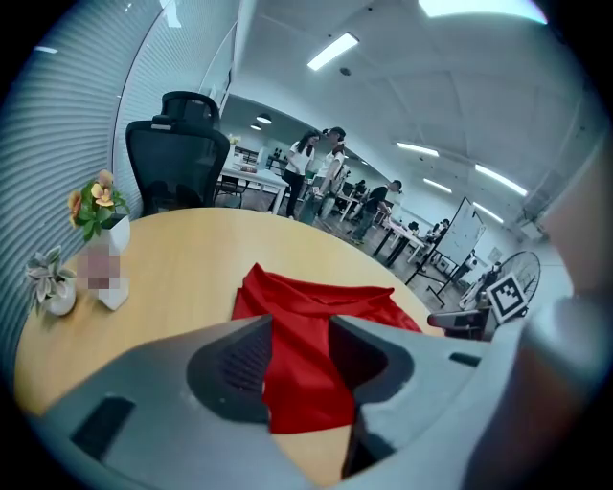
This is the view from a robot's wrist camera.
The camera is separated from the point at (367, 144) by 3.80m.
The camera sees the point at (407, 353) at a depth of 0.05m.
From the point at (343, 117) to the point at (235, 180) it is 3.47m.
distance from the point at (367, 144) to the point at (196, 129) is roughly 4.99m
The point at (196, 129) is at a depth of 0.37m.
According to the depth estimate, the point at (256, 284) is 0.23m from the camera.
